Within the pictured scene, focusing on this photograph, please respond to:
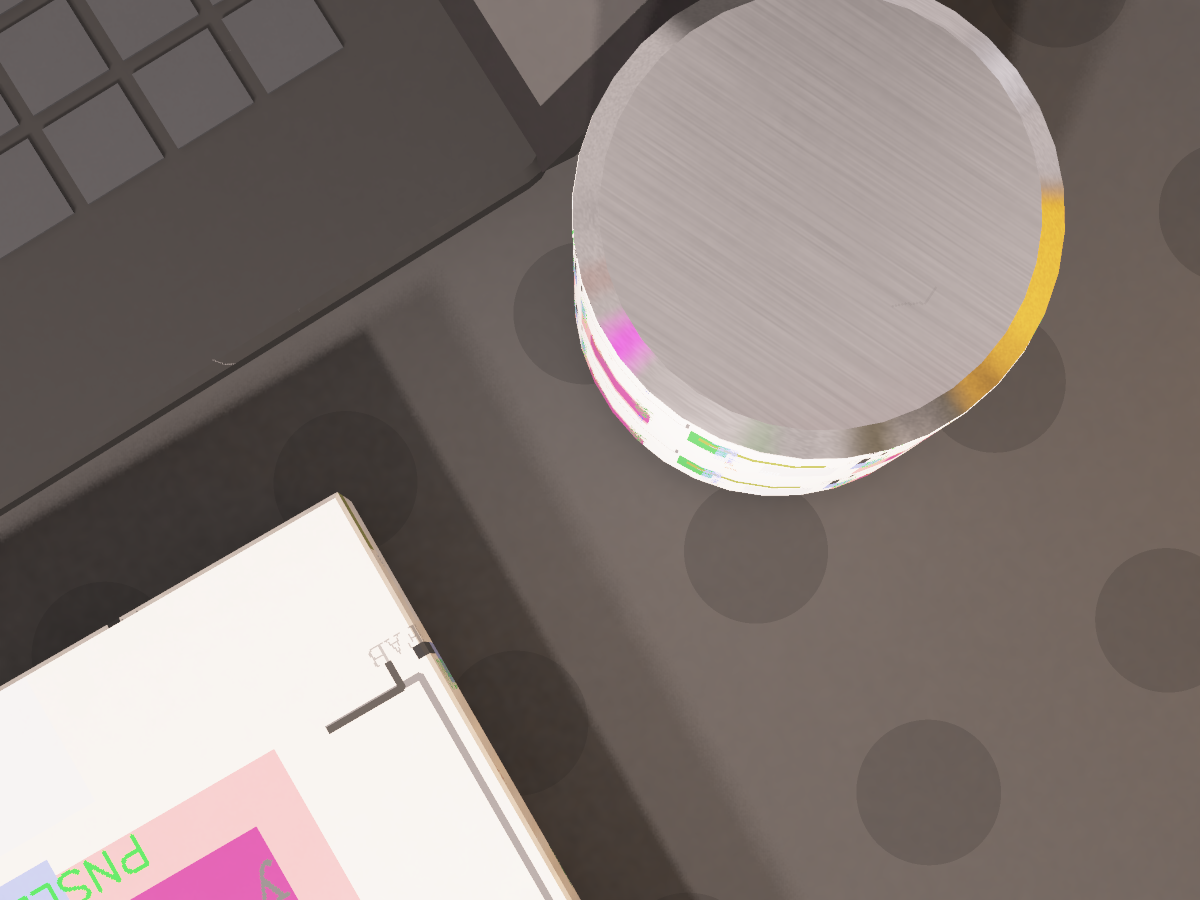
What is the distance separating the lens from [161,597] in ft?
1.74

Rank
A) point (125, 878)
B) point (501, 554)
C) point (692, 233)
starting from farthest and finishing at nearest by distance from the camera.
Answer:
point (501, 554)
point (125, 878)
point (692, 233)

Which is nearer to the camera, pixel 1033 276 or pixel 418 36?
pixel 1033 276

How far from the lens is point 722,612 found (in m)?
0.56

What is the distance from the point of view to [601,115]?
1.517 feet

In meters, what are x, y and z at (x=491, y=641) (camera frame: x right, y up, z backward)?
(-0.020, -0.035, -0.564)

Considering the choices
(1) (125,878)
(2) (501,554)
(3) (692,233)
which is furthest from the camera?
(2) (501,554)

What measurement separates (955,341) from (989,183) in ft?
0.08

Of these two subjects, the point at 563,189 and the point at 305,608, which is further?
the point at 563,189

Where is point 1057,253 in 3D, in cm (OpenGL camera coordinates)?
(6.8, 2.9, -46.2)

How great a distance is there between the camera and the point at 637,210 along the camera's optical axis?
459mm

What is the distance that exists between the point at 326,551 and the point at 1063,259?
148 mm

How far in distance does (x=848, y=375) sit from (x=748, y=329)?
0.053 ft

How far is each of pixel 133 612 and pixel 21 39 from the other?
0.356 ft

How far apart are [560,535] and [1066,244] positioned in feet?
0.35

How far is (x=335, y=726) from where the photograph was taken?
529mm

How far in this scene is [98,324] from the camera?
556 millimetres

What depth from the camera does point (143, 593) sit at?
0.56 m

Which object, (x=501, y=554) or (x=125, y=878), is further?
(x=501, y=554)

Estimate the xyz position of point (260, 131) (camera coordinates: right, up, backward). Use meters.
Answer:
(-0.061, 0.058, -0.558)

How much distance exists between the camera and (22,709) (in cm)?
52.9

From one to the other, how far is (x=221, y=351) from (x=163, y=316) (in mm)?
12

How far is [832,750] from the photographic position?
0.56 metres
